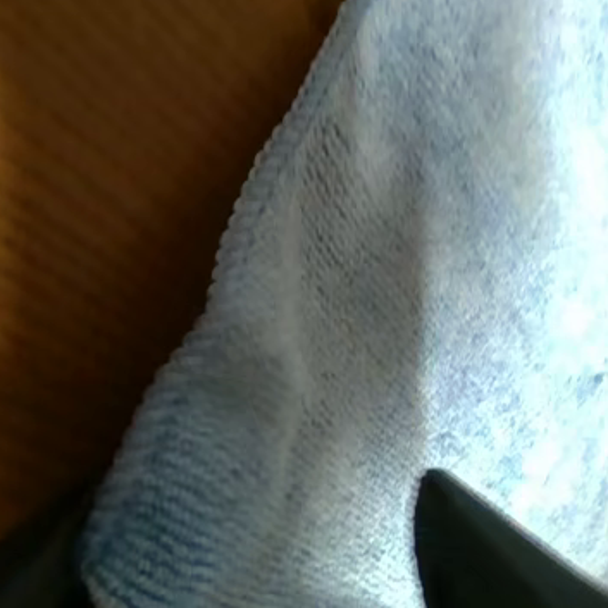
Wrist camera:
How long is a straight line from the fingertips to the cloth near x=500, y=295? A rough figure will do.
about 9 centimetres

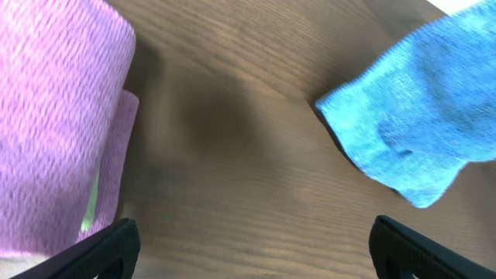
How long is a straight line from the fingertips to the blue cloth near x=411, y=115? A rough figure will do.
about 23 centimetres

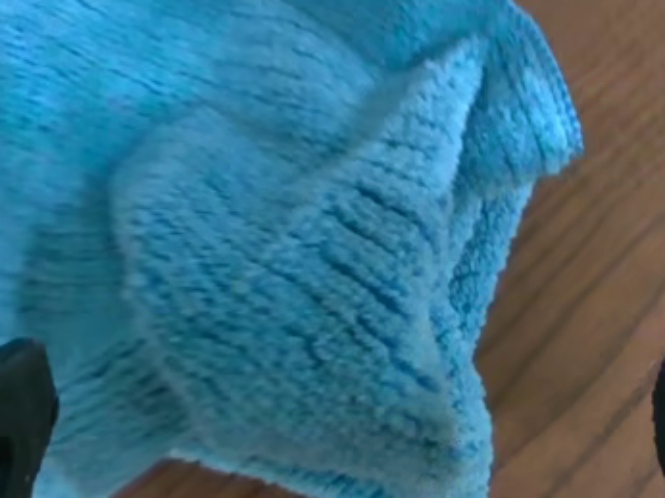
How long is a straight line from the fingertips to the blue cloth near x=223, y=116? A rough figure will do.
about 8 centimetres

